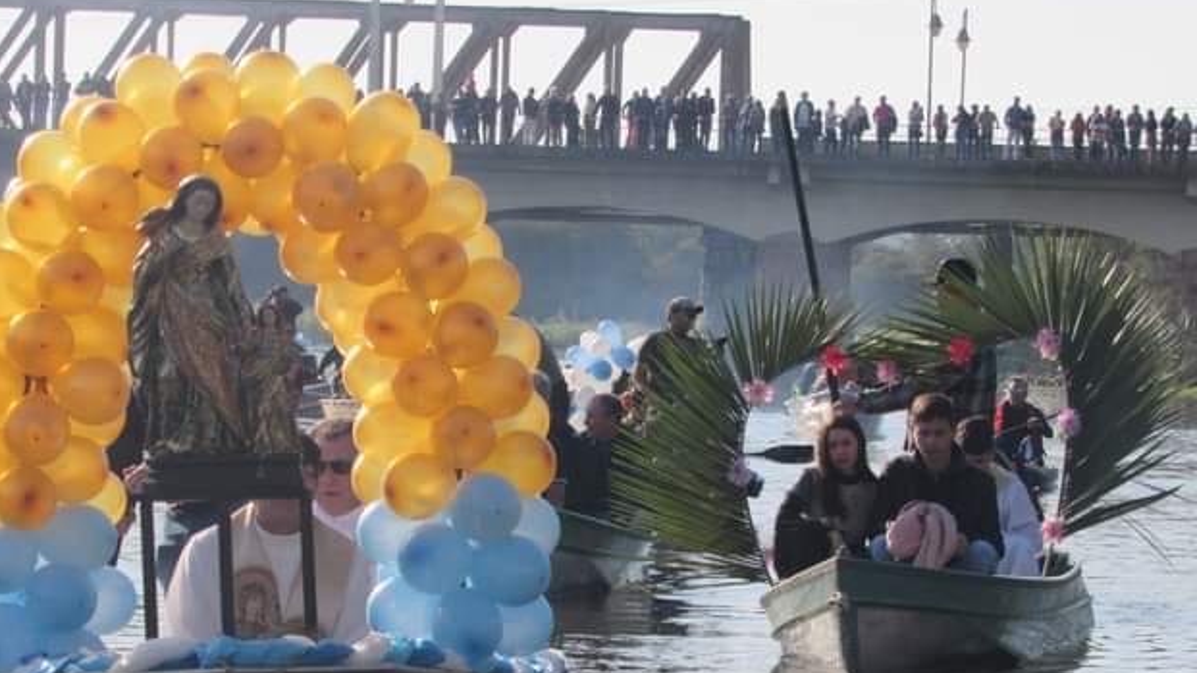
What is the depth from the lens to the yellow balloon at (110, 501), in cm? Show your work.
Edge pixels: (115, 473), (90, 506)
Physical span across the view ≈ 14.4 cm
Apparent span = √((115 − 90)² + (506 − 473)²) = 41 px
Focal length ≈ 3370 px
Depth = focal length × physical span / apparent span = 3370 × 14.4 / 41 = 1183.6 cm
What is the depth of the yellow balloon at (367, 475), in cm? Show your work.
Edge pixels: (365, 455), (365, 503)
Physical span across the view ≈ 16.6 cm
Apparent span = 503 − 455 = 48 px
Depth = focal length × physical span / apparent span = 3370 × 16.6 / 48 = 1165.5 cm
